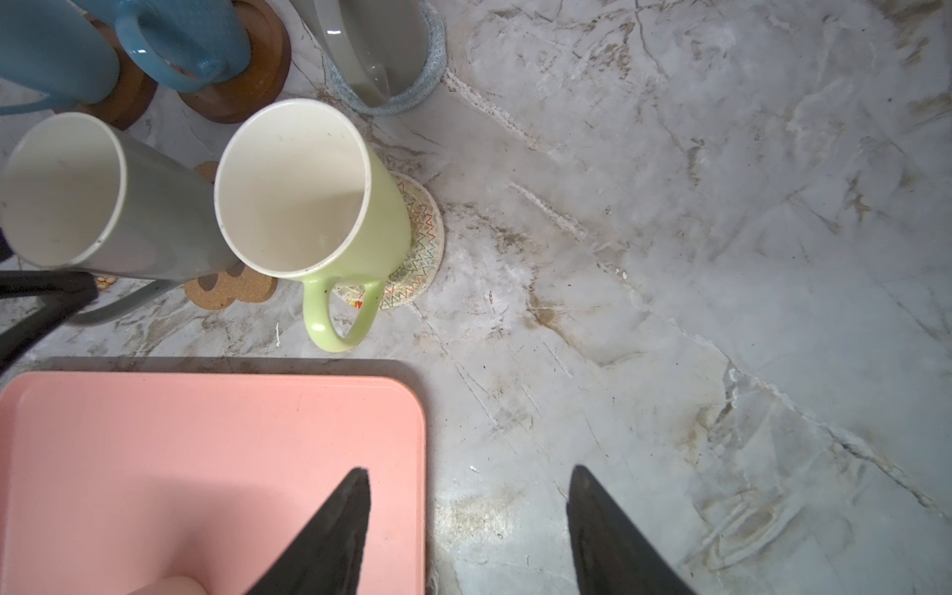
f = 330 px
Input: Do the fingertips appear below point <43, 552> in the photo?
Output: No.
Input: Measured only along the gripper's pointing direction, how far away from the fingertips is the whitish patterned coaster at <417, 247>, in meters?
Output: 0.183 m.
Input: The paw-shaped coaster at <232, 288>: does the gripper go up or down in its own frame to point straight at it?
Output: Down.
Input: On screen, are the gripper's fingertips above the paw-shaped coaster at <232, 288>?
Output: No.
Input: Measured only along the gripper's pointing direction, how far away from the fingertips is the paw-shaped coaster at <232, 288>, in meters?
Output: 0.184 m.
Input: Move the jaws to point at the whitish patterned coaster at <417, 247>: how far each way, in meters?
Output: 0.042 m to the left, 0.003 m up.
